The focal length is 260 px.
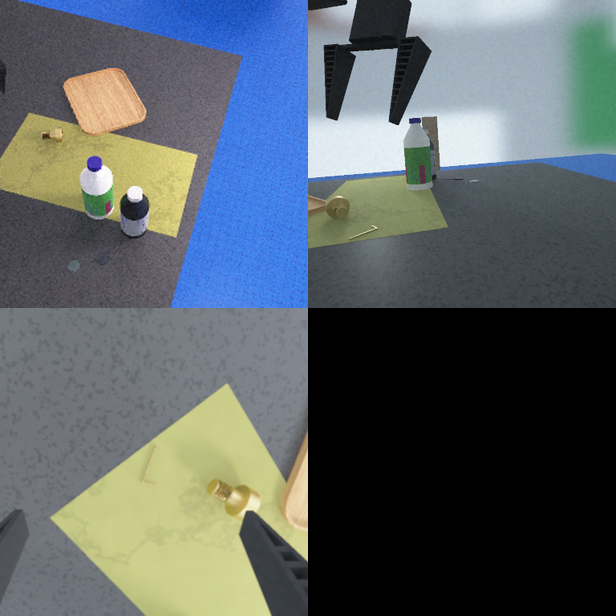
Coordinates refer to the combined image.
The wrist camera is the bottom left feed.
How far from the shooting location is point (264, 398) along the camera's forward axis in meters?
0.296

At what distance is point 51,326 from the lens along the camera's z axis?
9.39 inches

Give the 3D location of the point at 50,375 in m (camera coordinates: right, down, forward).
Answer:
(-0.101, -0.085, 0.249)

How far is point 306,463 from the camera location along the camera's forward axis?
0.323 m

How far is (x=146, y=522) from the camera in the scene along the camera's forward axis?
308 millimetres

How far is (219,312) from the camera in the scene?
10.38 inches

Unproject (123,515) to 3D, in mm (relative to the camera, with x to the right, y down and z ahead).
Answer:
(-35, 62, 301)

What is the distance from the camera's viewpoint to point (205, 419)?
289 millimetres

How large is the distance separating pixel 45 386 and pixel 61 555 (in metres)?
0.191

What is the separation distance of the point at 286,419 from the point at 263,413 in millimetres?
29

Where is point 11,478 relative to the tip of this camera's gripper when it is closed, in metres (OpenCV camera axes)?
(-0.141, -0.011, 0.145)

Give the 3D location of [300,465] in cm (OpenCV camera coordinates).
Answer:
(16.9, 0.4, 31.3)

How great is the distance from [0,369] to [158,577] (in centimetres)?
29.2

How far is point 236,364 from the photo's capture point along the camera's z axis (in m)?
0.280

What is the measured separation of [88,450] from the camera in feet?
0.901

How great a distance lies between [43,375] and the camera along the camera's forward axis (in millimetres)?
248

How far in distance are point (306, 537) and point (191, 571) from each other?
0.158 m

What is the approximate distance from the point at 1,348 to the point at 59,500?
0.528 ft
